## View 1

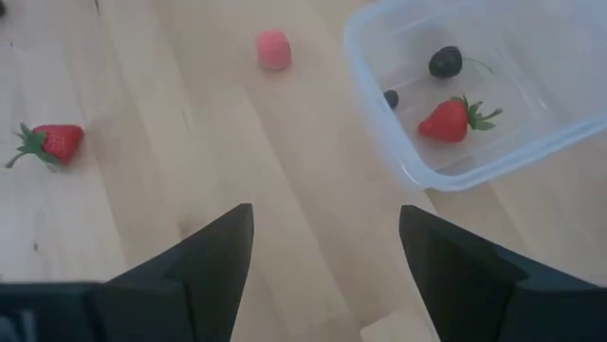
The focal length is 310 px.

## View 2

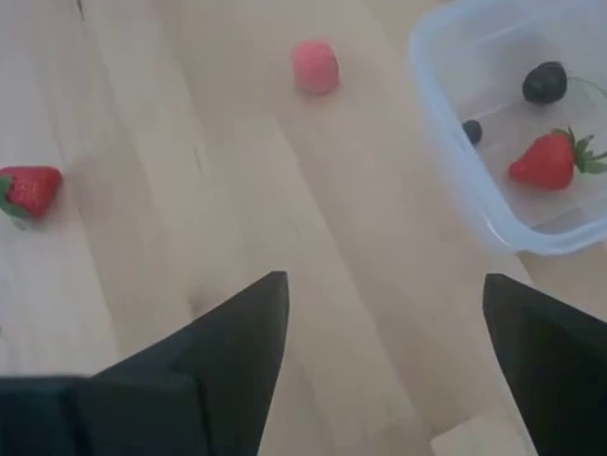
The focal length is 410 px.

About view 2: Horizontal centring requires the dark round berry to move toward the left.
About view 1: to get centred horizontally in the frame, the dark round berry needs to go left.
